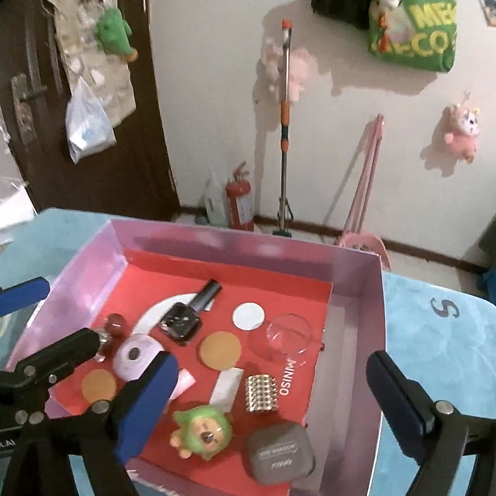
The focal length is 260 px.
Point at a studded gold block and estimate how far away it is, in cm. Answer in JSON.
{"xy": [260, 393], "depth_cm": 18.7}
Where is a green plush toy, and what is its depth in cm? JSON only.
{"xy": [203, 431], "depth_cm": 15.8}
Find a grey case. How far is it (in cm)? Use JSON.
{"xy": [277, 453], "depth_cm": 16.0}
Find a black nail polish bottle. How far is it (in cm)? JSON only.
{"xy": [186, 315], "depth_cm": 23.8}
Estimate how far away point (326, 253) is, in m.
0.24
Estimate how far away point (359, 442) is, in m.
0.15
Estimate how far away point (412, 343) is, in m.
0.24
